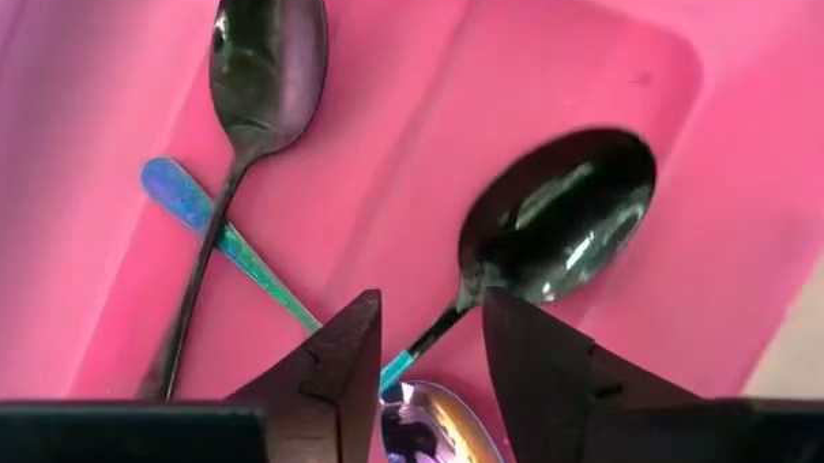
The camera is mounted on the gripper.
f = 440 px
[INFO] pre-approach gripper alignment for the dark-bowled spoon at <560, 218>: Right 3.5 centimetres, up 1.8 centimetres.
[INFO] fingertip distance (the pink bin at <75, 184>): 14.5 centimetres.
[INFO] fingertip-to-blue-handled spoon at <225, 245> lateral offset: Left 7.0 centimetres.
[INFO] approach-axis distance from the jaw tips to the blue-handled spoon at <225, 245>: 4.8 centimetres.
